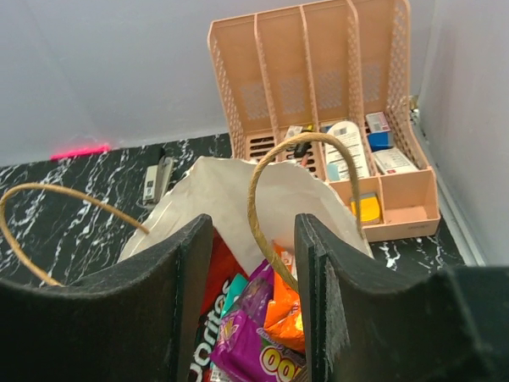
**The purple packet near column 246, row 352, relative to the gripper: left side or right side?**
Left, no doubt.

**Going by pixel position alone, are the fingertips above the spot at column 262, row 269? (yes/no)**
Yes.

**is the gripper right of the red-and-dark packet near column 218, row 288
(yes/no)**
Yes.

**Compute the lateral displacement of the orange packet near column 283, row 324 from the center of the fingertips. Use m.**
Around 0.019 meters to the right.

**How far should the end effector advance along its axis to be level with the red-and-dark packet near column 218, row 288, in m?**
About 0.088 meters along the axis.

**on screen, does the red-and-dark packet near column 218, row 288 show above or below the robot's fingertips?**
In the frame, the red-and-dark packet near column 218, row 288 is below the robot's fingertips.

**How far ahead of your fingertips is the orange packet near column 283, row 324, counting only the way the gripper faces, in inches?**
0.4 inches ahead.

